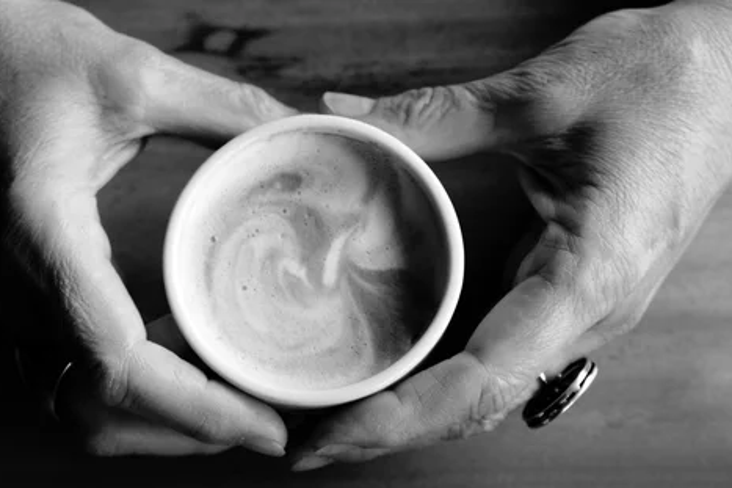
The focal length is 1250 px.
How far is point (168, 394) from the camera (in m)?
0.339
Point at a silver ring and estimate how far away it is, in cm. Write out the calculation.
Location: (558, 393)
Endpoints: (525, 422), (594, 363)
Apparent span = √((594 - 525)² + (422 - 363)²) = 91 px
Actual span ≈ 2.6 cm
Depth = focal length · actual span / apparent span = 1250 · 2.6 / 91 = 35.7 cm
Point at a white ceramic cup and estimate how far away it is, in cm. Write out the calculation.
Location: (193, 256)
Endpoints: (165, 275), (463, 244)
Apparent span = √((463 - 165)² + (275 - 244)²) = 300 px
Actual span ≈ 7.7 cm
Depth = focal length · actual span / apparent span = 1250 · 7.7 / 300 = 32.1 cm
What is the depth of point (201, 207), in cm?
33.2
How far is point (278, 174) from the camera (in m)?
0.341
